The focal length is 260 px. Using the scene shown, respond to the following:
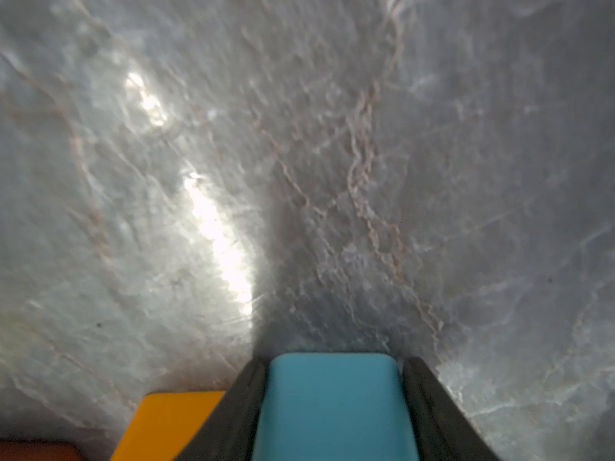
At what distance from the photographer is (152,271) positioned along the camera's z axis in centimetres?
8.1

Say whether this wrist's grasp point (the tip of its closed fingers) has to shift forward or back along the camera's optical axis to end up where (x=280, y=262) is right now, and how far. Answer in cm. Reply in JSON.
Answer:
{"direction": "back", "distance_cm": 1.8}

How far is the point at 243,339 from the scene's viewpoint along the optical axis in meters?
0.09

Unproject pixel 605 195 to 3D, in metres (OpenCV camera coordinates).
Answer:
(0.080, -0.009, 0.063)

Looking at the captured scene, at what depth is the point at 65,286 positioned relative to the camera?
0.09 meters

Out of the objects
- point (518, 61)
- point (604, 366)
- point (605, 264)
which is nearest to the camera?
point (518, 61)

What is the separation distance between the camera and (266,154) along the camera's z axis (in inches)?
2.46

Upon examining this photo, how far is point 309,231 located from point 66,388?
118 millimetres

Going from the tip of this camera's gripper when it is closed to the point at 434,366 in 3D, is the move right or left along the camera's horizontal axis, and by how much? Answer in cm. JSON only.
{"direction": "right", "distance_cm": 4.2}

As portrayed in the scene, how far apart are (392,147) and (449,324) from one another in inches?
2.49

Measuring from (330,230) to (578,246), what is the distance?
7.4cm

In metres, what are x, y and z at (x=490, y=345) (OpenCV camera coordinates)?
(0.068, 0.040, 0.091)

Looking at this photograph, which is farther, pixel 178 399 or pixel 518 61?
pixel 178 399

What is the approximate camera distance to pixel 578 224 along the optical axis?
67mm

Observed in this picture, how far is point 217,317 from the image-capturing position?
89 millimetres

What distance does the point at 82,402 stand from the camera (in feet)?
0.38

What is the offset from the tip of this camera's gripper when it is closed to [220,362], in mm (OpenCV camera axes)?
(-40, -3, 4)

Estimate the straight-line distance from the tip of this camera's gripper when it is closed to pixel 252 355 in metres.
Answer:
0.03

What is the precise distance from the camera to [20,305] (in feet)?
0.29

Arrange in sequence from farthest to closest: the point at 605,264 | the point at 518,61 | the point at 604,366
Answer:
the point at 604,366 → the point at 605,264 → the point at 518,61

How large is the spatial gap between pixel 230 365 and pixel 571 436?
17.1 centimetres

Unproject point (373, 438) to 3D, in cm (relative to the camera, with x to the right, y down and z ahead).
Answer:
(1.9, 5.6, 7.4)

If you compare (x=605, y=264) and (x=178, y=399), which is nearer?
(x=605, y=264)

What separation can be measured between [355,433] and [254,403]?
0.104ft

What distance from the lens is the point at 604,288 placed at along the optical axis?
7.7 cm

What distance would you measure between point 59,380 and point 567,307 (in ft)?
0.62
